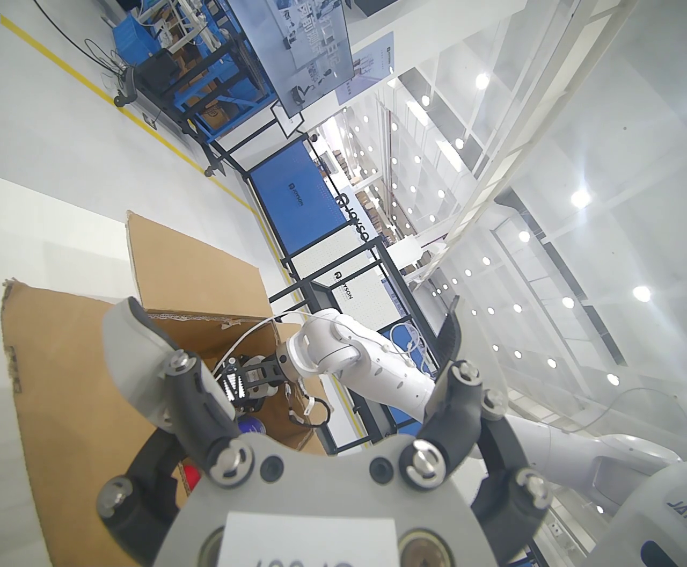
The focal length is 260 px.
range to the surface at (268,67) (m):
2.09
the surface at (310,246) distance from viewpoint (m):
3.34
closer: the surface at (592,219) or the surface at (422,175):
surface at (592,219)
